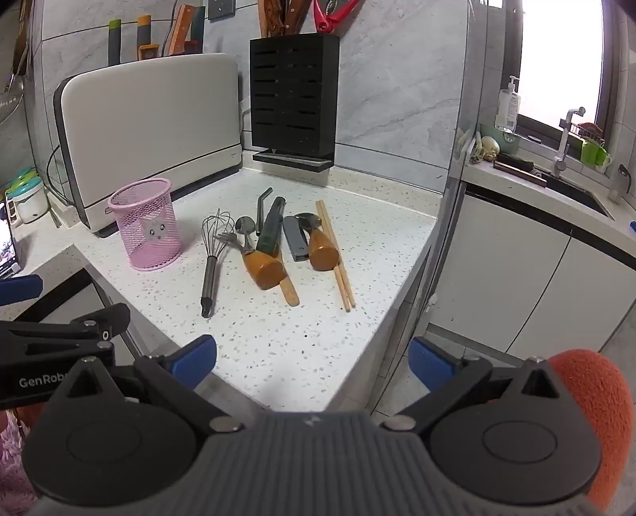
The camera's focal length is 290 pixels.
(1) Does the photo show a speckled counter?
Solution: Yep.
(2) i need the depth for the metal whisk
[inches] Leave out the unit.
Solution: 13.4
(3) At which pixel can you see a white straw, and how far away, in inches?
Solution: Not in frame.
